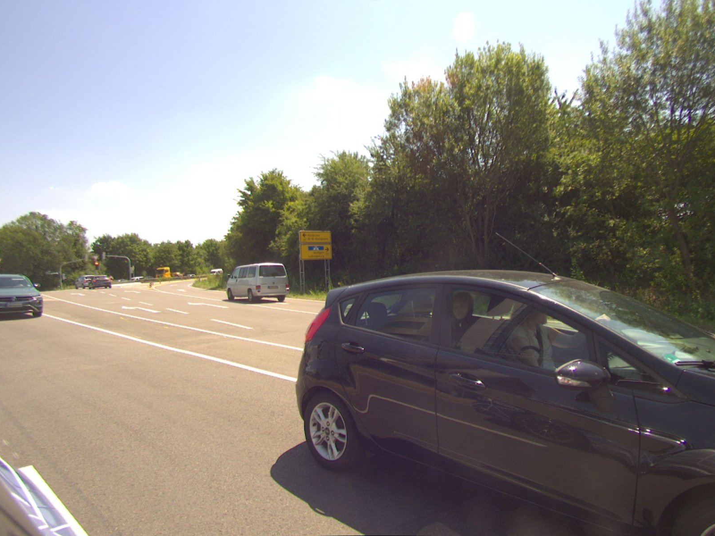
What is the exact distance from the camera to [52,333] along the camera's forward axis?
11.9 meters

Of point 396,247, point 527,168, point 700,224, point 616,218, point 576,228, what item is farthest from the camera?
point 396,247

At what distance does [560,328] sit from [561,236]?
58.7ft

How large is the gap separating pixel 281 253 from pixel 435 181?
18275 mm

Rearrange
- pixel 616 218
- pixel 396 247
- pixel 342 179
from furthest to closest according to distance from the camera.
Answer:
pixel 342 179 → pixel 396 247 → pixel 616 218

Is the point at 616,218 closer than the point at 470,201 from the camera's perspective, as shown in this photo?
Yes

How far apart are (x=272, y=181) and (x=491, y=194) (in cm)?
2537

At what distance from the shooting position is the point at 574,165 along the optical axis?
60.6ft

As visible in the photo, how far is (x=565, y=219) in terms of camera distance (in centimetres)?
1974

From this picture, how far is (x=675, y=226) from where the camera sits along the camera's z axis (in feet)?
49.7

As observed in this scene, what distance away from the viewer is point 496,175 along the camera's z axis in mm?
21917

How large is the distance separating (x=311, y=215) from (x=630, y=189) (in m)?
20.2

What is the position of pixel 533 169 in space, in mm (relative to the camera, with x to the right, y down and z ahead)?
(8952, -4849, 22207)

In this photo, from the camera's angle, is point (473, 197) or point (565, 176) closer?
point (565, 176)

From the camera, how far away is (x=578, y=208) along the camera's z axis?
18.3 metres

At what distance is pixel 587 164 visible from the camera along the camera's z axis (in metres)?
14.9

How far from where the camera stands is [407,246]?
28688 millimetres

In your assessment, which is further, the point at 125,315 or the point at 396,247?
the point at 396,247

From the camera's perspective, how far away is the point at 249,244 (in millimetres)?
49103

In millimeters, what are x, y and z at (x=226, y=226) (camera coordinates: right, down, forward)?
(-19357, -5981, 67154)

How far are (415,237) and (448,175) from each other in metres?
3.62

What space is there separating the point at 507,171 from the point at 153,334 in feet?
61.1

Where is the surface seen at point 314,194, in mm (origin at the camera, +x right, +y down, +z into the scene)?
(-3581, -6025, 37639)
